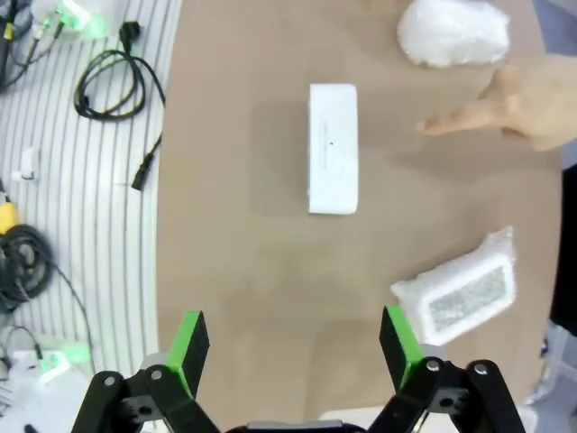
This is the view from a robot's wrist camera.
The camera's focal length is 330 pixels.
* **the clock located at (333, 149) camera range (cm):** 31.1
* **depth difference (the floor located at (118, 81) farther than the point at (436, 244)) (cm):** 10.4
* **deeper of the point at (350, 380) and the point at (147, 57):** point at (147, 57)
* **lens-to-point at (77, 86) distance (cm):** 47.0
* **camera-to-point at (20, 174) distance (cm):** 43.7
* **camera depth of the point at (43, 383) (cm):** 41.6
* **the point at (232, 144) camera distance (cm):** 37.8
